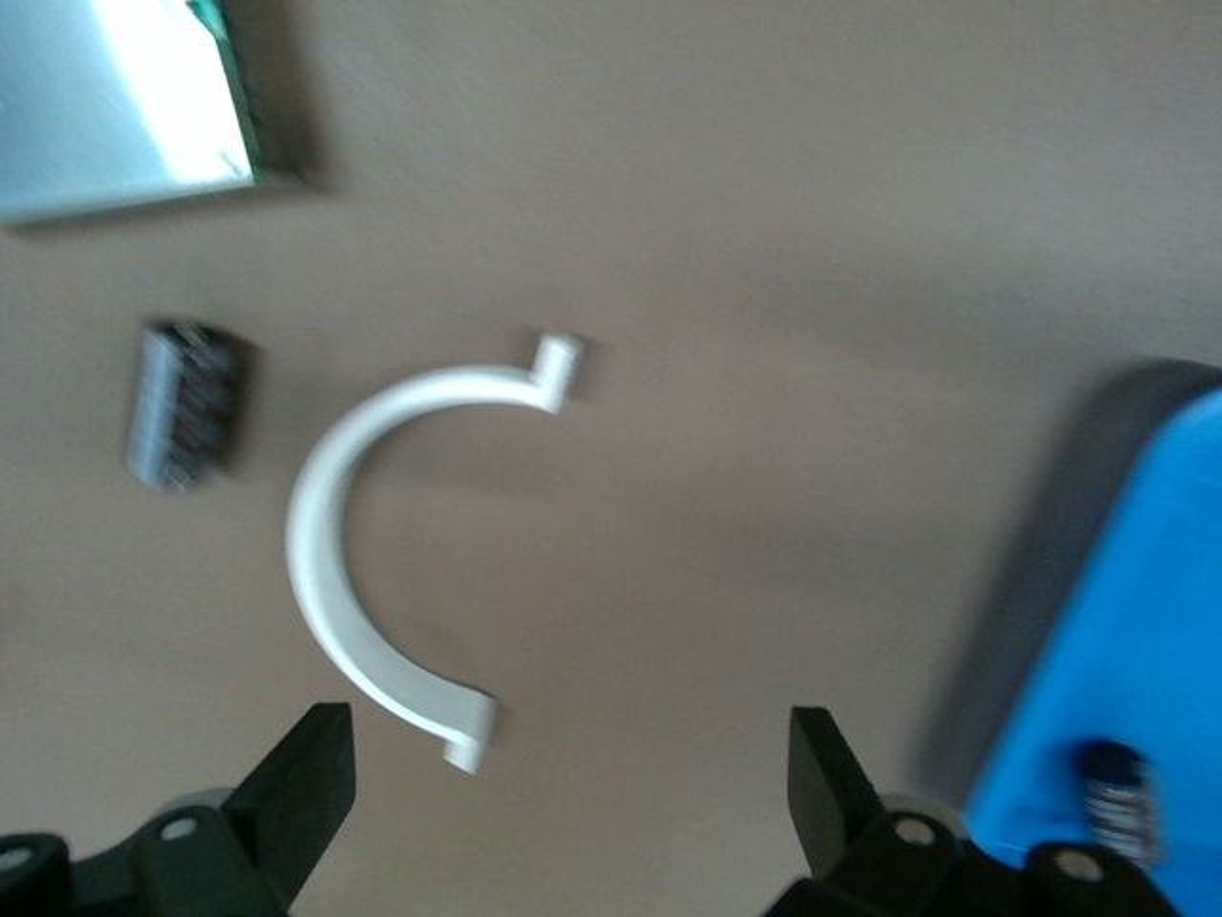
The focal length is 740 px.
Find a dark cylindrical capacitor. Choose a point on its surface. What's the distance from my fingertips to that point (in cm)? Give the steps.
Where the fingertips would meet: at (570, 746), depth: about 16.4 cm
Dark cylindrical capacitor: at (193, 363), depth: about 27.3 cm
Ahead = object depth - fingertip depth = 27.3 - 16.4 = 10.9 cm
Right of the fingertips: about -14.7 cm
Down from the fingertips: about -10.0 cm
Total distance = sqrt(ahead^2 + right^2 + down^2) = sqrt(10.9^2 + (-14.7)^2 + (-10.0)^2) = 20.9 cm
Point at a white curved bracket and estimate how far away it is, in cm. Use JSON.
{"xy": [451, 711], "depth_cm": 32.9}
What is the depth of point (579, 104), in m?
0.258
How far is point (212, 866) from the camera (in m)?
0.094
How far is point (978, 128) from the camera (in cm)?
25.2
